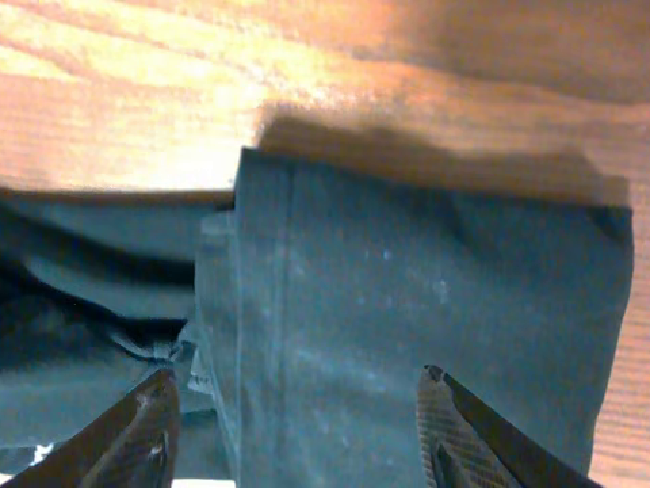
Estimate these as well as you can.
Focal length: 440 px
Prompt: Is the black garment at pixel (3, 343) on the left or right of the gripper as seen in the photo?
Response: left

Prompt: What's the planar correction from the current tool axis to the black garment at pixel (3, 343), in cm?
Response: left 13.6 and down 5.6

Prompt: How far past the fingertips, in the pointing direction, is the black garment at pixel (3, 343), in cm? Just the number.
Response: 9.2

